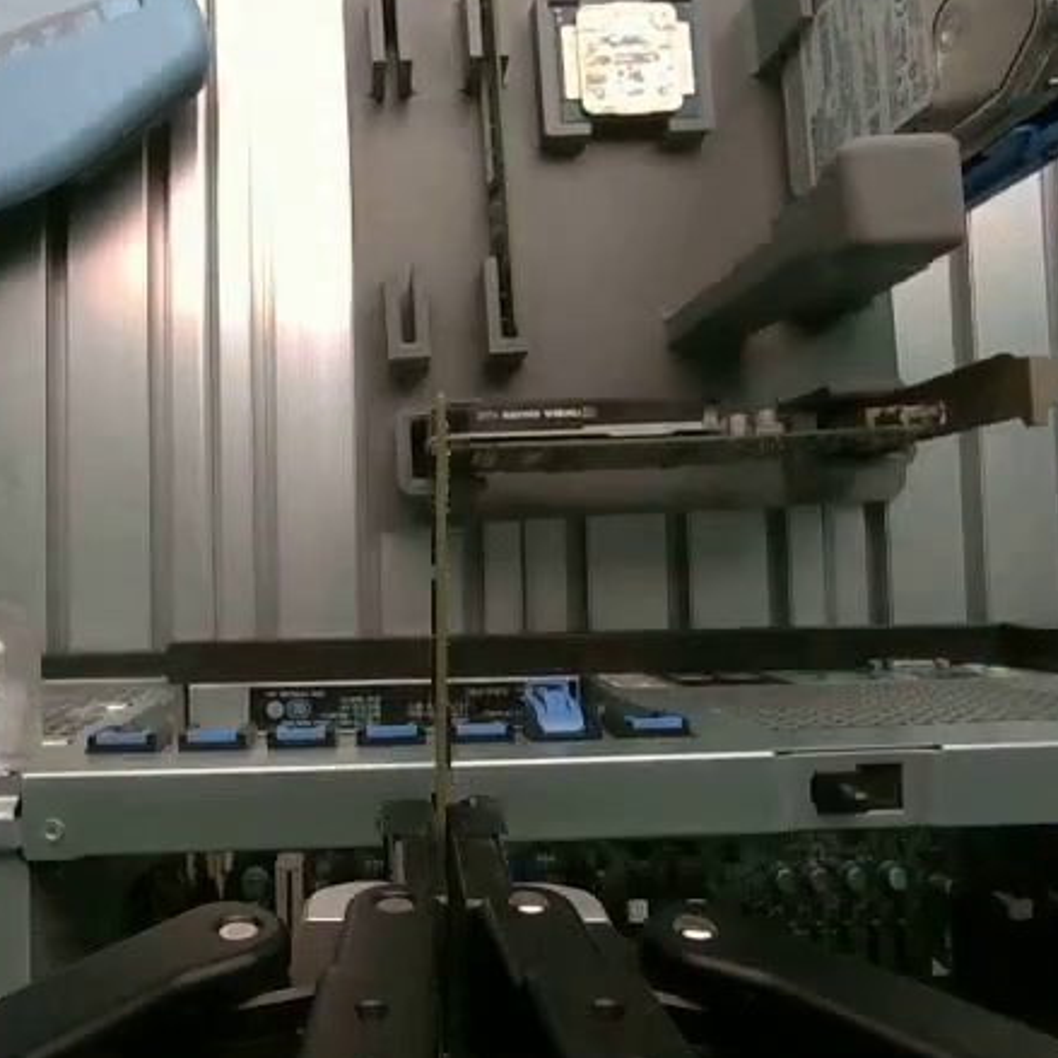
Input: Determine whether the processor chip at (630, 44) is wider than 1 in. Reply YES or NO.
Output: YES
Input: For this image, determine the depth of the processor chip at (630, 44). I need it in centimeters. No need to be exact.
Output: Its depth is about 36 cm.
